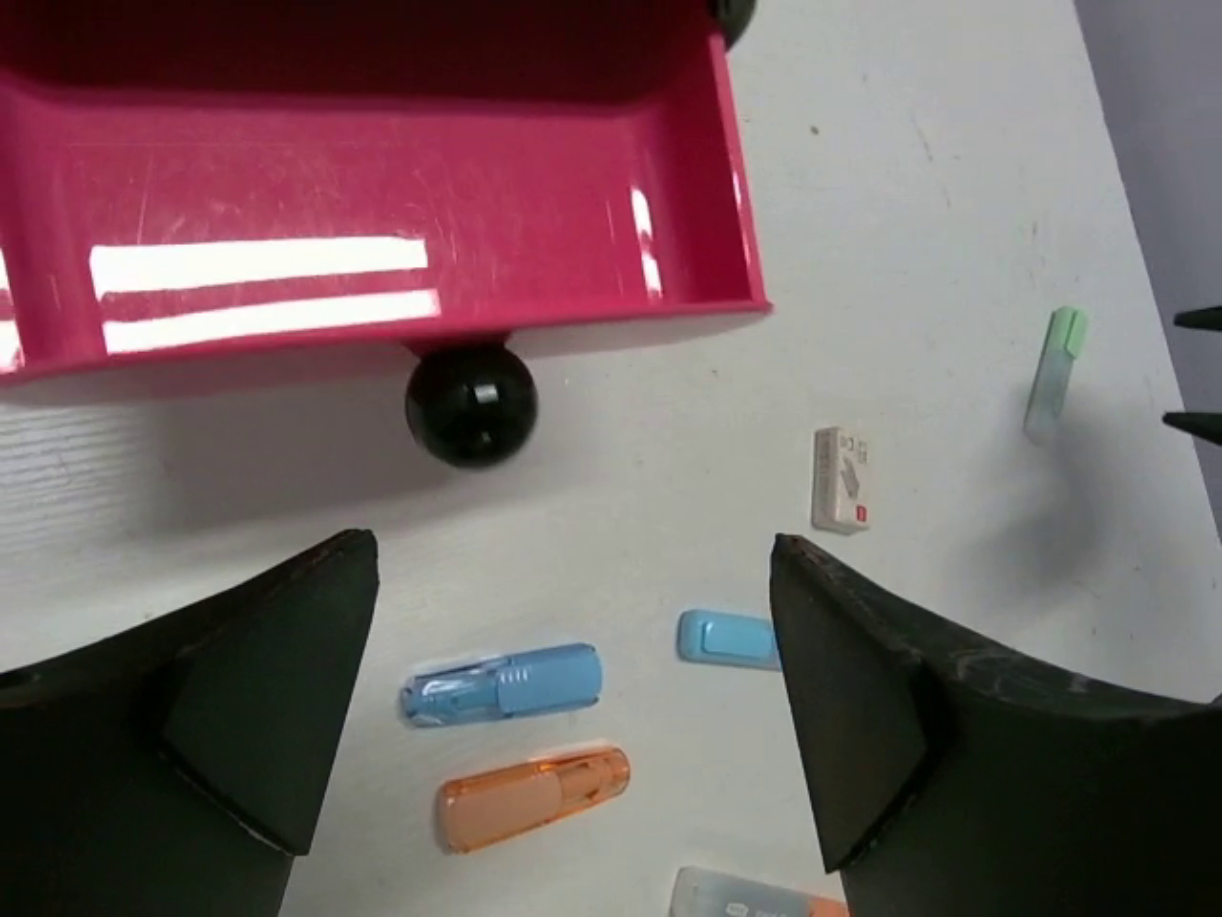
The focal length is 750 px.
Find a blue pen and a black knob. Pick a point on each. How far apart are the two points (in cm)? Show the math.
Blue pen: at (554, 679), depth ≈ 31.5 cm
Black knob: at (472, 400), depth ≈ 16.3 cm
Offset across the image ≈ 10.4 cm
Depth offset = 31.5 - 16.3 = 15.2 cm
Total distance = sqrt(offset across the image^2 + depth offset^2) = sqrt(10.4^2 + 15.2^2) = 18.4 cm
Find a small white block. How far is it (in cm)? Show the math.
Pixel: (842, 453)
Opposite edges: (841, 428), (841, 532)
Size in the image = 532 - 428 = 104 px
Actual size ≈ 5.7 cm
Depth = focal length * actual size / size in the image = 750 * 5.7 / 104 = 41.1 cm
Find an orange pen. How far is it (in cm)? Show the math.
Pixel: (489, 807)
Opposite edges: (528, 764), (542, 823)
Size in the image = sqrt((542 - 528)^2 + (823 - 764)^2) = 61 px
Actual size ≈ 2.4 cm
Depth = focal length * actual size / size in the image = 750 * 2.4 / 61 = 29.5 cm
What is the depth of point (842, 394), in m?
0.444
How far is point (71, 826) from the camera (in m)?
0.066
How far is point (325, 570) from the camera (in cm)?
12.4
